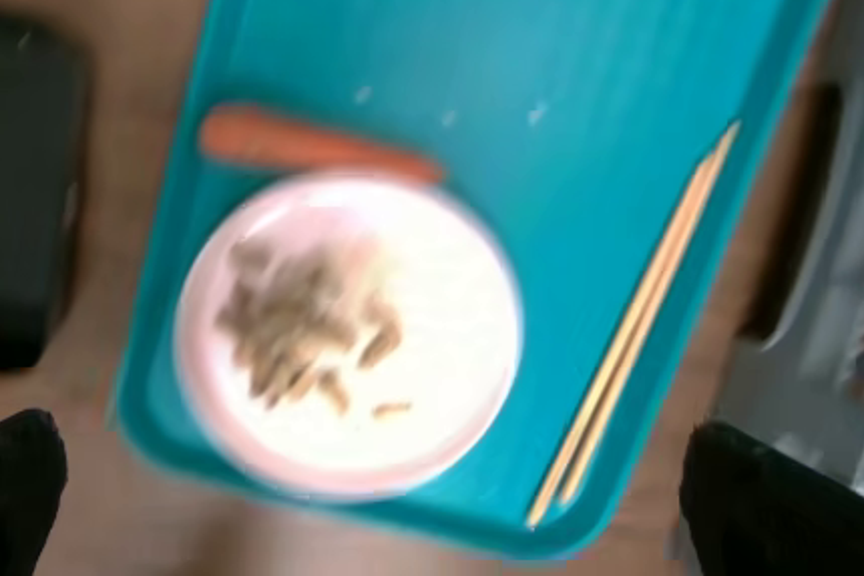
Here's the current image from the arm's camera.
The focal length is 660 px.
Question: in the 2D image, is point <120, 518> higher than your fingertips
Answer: No.

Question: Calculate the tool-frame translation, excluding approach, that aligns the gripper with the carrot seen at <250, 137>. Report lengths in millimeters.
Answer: It's 63 millimeters to the left and 36 millimeters down in the gripper's frame.

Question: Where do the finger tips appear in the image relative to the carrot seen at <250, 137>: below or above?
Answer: The finger tips appear below the carrot seen at <250, 137> in the image.

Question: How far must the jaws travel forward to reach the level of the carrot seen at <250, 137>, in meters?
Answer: 0.241 meters in the pointing direction.

